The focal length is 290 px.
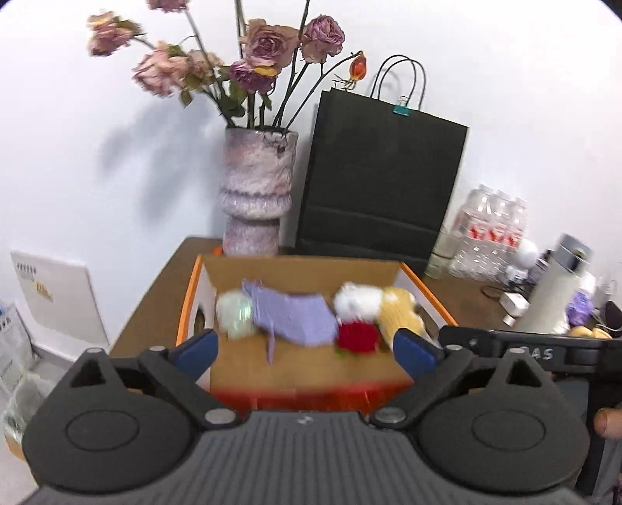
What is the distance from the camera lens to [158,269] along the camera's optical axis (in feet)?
2.145

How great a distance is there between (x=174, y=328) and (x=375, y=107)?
44.7 centimetres

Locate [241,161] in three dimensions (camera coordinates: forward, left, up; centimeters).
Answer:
(42.1, 10.2, 15.4)

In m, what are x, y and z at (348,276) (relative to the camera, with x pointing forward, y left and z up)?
(0.452, -0.064, -0.024)

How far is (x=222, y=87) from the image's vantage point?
0.366m

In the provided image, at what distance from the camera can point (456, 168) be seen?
0.431 meters

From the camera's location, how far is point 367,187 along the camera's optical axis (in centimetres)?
46.6

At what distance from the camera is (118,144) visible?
506 millimetres

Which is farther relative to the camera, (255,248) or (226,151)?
(255,248)

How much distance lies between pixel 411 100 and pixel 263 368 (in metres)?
0.532

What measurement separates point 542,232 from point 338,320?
0.669 metres

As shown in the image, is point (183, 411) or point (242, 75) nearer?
point (183, 411)

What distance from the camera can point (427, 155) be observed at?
17.12 inches

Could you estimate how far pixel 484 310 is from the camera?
51.2 centimetres

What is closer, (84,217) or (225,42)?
(225,42)

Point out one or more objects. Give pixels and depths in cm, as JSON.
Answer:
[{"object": "purple knitted cloth", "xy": [293, 316], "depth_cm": 39.6}, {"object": "pale green ball", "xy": [234, 315], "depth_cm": 33.0}, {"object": "black paper bag", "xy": [378, 185], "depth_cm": 46.4}, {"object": "white flask", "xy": [552, 291], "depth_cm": 29.6}, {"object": "orange-edged cardboard box", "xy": [301, 268], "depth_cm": 43.0}]

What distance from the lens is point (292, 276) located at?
0.433 metres
